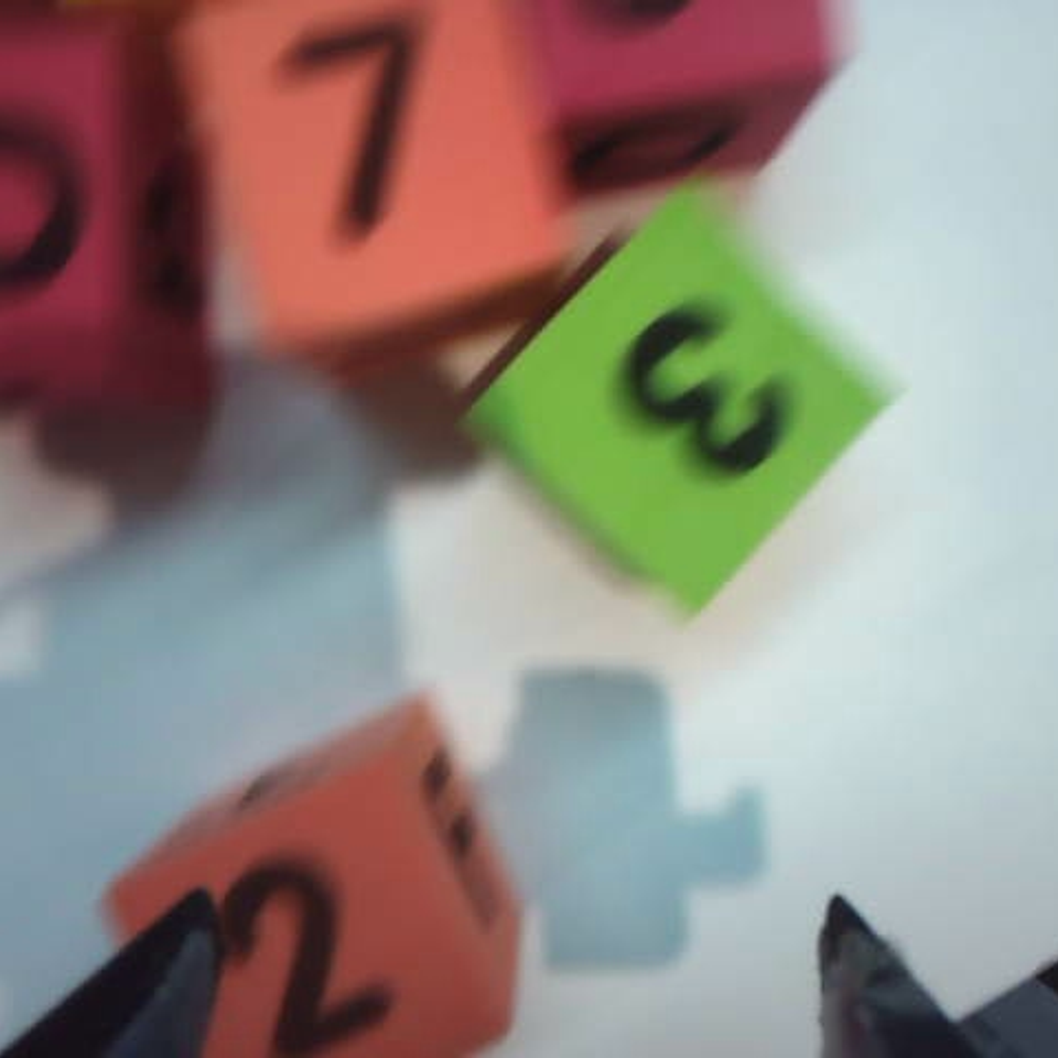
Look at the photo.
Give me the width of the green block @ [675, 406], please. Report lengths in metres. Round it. approx. 0.05 m
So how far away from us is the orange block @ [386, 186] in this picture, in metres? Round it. approx. 0.16 m
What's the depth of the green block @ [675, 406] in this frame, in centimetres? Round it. approx. 16 cm
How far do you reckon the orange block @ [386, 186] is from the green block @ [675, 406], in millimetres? approx. 57 mm
